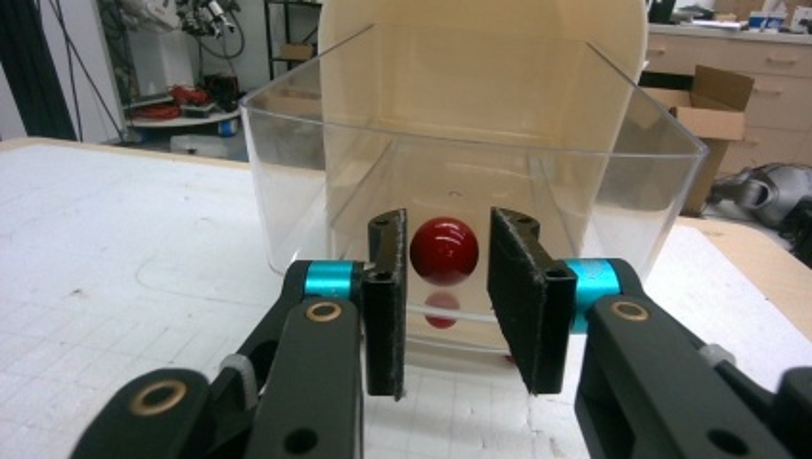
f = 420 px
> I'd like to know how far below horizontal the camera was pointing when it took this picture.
About 28 degrees
